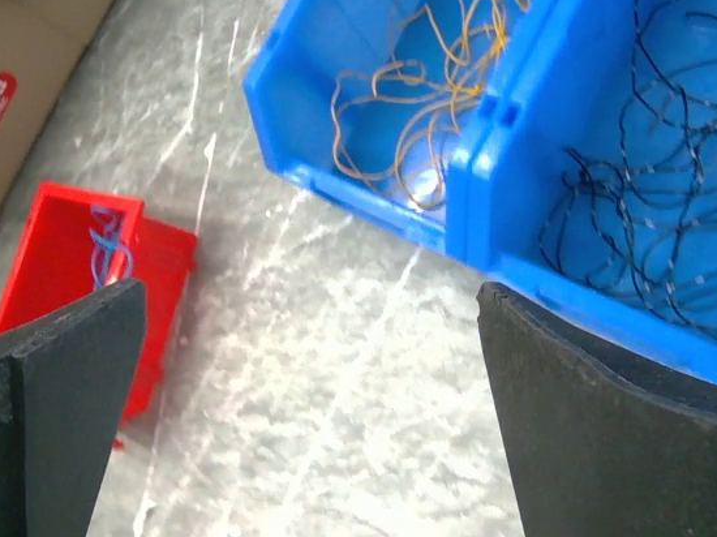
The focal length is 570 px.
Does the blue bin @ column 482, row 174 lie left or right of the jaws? right
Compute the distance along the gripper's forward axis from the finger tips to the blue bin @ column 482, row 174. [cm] about 10.1 centimetres
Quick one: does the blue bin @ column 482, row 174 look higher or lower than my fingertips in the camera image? higher
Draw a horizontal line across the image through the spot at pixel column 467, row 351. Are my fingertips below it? no
